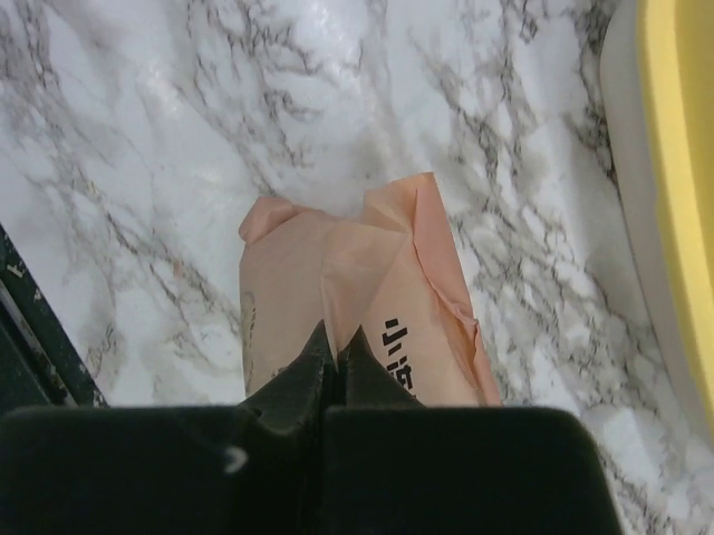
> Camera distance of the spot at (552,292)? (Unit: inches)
11.5 in
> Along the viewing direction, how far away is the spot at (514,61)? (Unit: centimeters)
26.5 cm
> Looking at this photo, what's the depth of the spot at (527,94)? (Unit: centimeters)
26.8 cm
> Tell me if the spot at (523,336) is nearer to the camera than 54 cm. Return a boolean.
true
